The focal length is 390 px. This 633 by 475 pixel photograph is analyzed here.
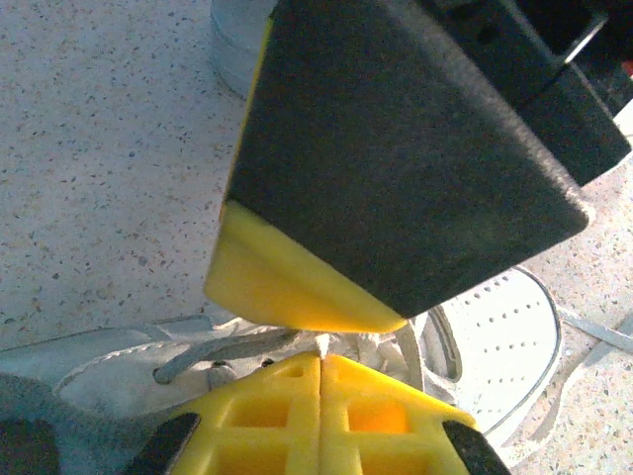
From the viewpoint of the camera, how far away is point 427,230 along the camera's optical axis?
0.180 feet

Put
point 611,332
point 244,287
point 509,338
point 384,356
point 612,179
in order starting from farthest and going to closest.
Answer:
point 612,179 > point 611,332 > point 509,338 > point 384,356 > point 244,287

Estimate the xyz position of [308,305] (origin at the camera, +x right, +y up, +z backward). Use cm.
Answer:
(-0.1, -1.1, -6.4)

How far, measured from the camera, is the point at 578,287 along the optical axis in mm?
237

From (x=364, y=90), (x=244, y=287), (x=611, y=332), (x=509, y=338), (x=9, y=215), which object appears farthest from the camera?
(x=611, y=332)

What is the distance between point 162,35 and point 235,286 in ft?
0.794

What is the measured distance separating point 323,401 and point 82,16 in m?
0.283

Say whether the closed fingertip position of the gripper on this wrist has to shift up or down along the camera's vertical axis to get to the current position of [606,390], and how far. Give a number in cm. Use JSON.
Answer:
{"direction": "down", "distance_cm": 5.2}

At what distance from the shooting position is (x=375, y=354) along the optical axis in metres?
0.117

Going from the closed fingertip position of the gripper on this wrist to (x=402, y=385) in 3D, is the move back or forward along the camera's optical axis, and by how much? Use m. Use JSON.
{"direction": "back", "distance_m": 0.018}

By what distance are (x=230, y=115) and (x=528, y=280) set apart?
0.607ft

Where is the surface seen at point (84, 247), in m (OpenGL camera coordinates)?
(-0.115, -0.005, -0.190)

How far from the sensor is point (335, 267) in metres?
0.058

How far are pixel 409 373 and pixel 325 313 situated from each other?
2.36 inches

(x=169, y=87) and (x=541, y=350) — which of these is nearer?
(x=541, y=350)

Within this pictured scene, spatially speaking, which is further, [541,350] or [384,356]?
[541,350]

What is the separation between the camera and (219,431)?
6.0 cm

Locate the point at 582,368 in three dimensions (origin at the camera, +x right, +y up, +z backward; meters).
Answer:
(0.151, -0.075, -0.217)

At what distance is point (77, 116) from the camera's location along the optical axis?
0.704 feet

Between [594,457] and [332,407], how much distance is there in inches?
8.38

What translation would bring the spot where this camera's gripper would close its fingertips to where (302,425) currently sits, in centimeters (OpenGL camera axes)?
(-0.4, 0.4, 3.1)

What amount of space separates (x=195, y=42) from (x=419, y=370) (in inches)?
9.54

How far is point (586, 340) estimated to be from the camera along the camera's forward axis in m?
0.224

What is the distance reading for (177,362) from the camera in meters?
0.081

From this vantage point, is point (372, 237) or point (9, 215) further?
point (9, 215)

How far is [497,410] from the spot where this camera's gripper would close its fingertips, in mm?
91

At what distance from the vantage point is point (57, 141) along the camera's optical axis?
0.679 feet
